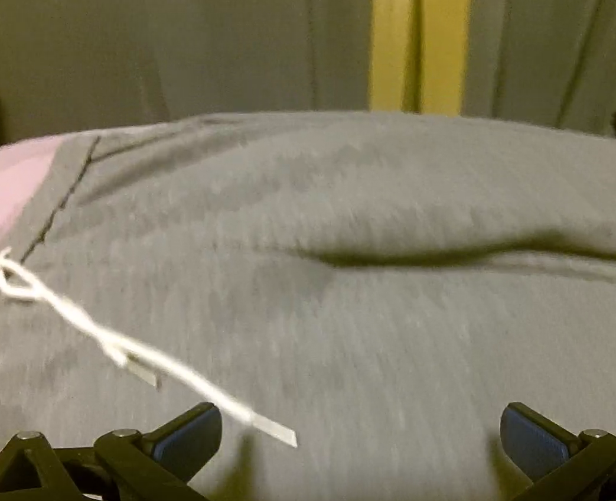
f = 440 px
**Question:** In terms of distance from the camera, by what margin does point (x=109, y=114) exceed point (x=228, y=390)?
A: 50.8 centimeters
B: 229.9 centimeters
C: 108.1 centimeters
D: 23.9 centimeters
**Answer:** C

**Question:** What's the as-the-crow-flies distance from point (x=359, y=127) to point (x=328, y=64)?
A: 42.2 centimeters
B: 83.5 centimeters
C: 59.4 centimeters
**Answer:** B

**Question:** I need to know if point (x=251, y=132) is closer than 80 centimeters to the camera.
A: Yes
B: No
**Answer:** A

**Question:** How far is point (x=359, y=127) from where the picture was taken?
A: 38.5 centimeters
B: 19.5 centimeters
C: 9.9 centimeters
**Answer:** A

